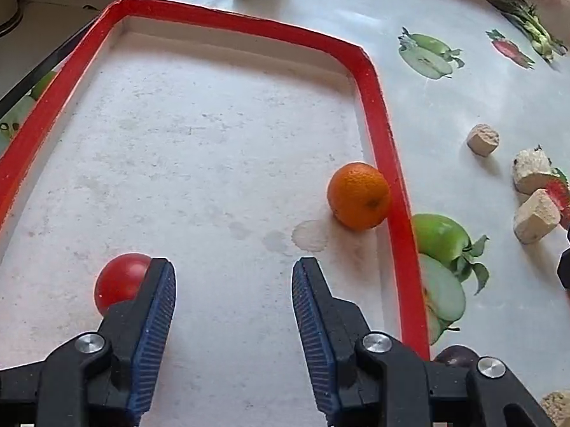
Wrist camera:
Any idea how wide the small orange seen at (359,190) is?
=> 0.033 m.
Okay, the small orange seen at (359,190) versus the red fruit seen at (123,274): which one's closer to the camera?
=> The red fruit.
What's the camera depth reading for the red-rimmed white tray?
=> 0.240 m.
